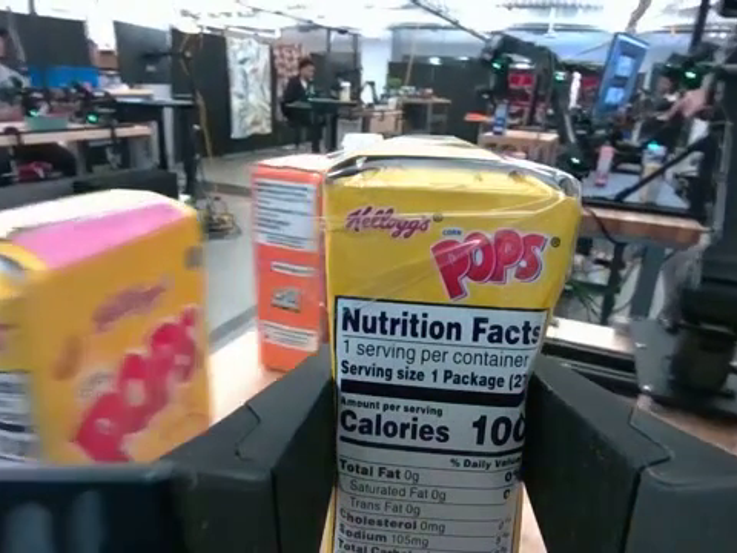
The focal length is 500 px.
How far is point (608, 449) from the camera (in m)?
0.064
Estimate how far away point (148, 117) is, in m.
3.536
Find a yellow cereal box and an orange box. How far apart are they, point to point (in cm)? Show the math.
Yellow cereal box: pixel (453, 217), depth ≈ 7.8 cm
Orange box: pixel (286, 177), depth ≈ 25.4 cm
Gap across the image ≈ 7.4 cm
Depth gap = 25.4 - 7.8 = 17.6 cm
Straight-line distance = √(gap across the image² + depth gap²) = √(7.4² + 17.6²) = 19.1 cm
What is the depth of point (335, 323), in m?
0.082
